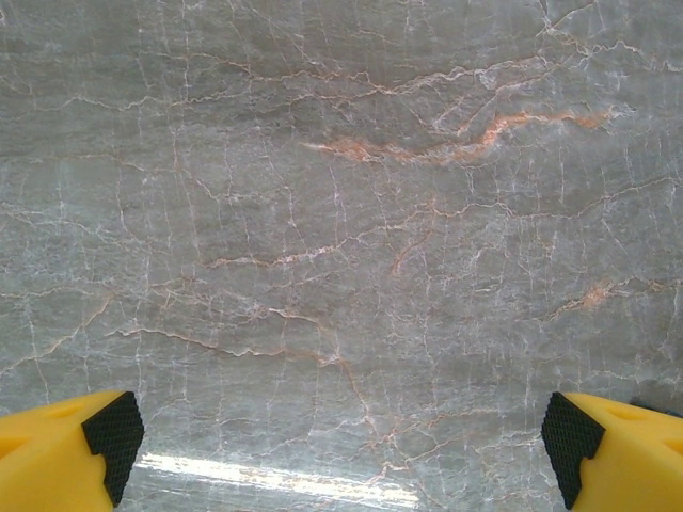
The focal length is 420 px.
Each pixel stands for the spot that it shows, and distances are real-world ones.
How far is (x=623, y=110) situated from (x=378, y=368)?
20.2 cm

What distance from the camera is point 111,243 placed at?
0.586 ft

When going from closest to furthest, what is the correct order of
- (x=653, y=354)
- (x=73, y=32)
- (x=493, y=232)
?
(x=73, y=32) → (x=493, y=232) → (x=653, y=354)

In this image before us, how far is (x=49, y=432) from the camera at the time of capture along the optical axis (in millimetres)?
70

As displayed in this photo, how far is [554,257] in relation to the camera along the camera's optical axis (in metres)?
0.233

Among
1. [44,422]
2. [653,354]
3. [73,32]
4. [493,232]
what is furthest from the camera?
[653,354]

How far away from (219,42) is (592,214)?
21.7 centimetres

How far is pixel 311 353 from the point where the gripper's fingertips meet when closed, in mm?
111

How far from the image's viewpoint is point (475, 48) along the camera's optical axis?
0.213 metres

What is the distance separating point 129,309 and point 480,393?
0.598 feet

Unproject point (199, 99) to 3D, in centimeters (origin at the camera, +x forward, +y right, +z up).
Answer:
(18.3, -6.0, 6.9)

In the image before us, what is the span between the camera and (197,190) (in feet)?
0.608

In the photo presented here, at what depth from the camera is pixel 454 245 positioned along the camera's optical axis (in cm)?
21.7

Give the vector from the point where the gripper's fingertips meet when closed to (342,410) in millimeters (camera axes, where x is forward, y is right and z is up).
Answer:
(115, 2, -42)

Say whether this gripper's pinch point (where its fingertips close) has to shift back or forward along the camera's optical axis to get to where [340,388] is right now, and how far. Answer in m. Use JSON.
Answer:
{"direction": "forward", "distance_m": 0.115}

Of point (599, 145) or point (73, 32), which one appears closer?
point (73, 32)

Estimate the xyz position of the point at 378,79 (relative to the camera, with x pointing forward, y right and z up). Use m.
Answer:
(0.202, 0.020, 0.086)

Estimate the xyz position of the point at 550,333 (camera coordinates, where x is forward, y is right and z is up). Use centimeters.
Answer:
(23.6, 12.1, -4.3)

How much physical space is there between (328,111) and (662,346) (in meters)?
0.246

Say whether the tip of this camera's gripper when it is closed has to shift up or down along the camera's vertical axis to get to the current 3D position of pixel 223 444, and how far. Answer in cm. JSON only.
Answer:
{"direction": "down", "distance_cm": 5.3}

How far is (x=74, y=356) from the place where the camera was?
0.178 meters

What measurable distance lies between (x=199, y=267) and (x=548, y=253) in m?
0.184

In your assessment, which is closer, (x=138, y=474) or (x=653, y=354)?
(x=138, y=474)

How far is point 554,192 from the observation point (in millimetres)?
230

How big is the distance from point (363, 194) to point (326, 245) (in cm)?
3.1

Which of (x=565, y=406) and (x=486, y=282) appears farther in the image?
(x=486, y=282)

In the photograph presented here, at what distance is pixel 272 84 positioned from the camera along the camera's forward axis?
0.623 feet
